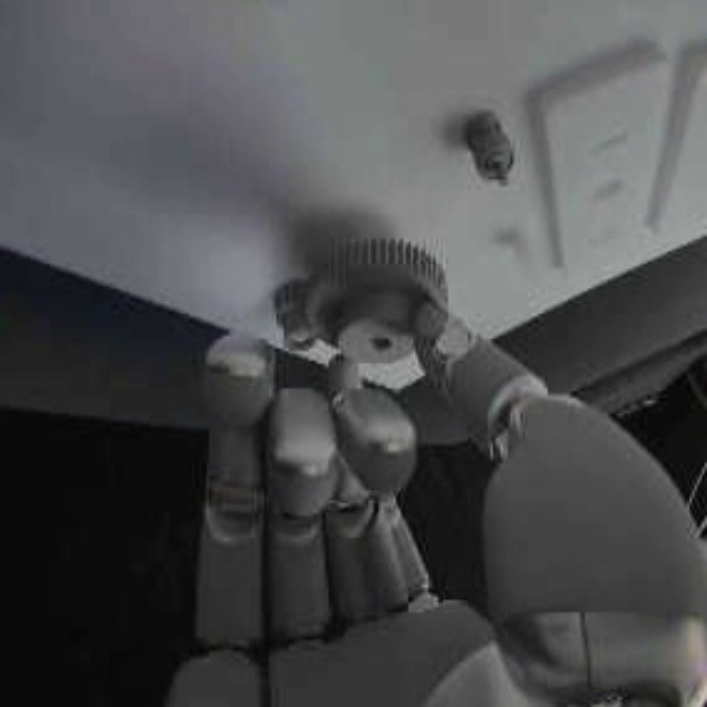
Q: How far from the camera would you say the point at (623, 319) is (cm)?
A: 30.1 cm
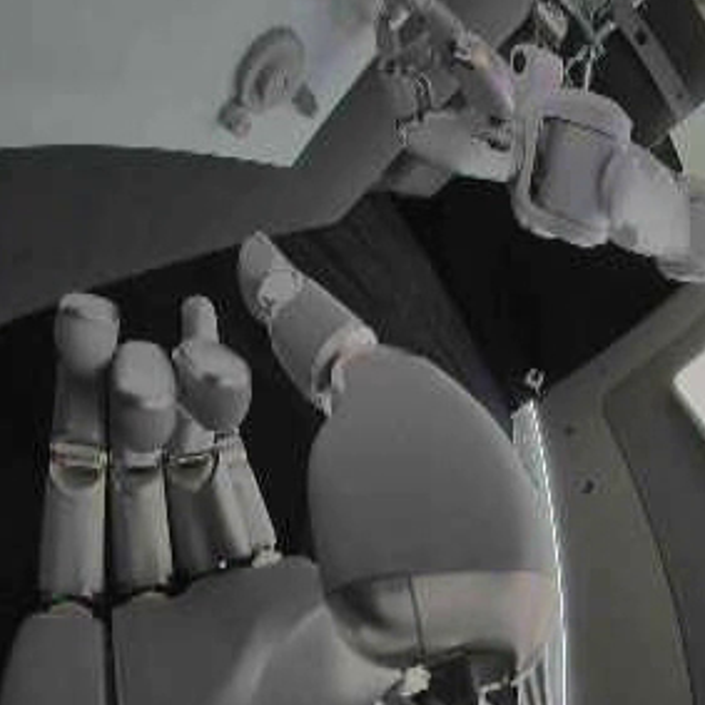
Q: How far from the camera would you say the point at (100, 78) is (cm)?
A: 12.0 cm
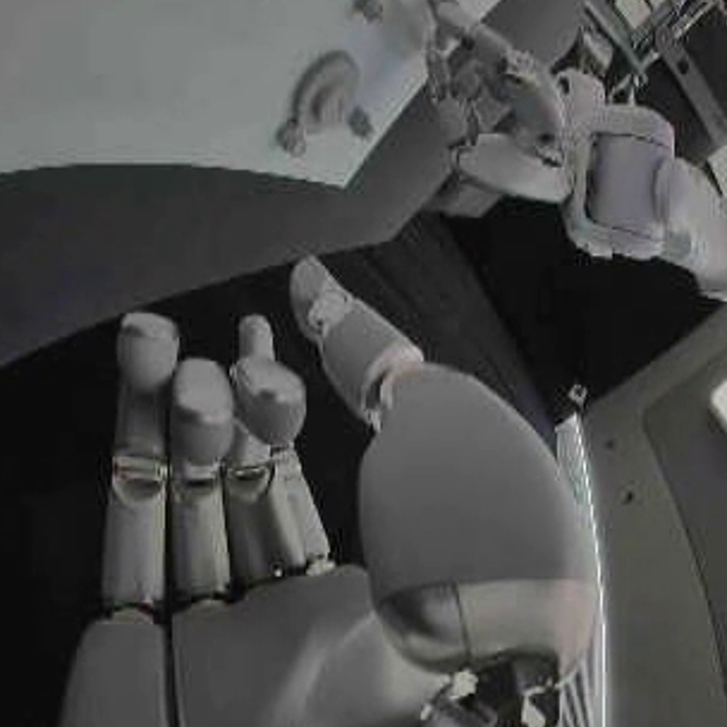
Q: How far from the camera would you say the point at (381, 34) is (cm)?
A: 21.4 cm
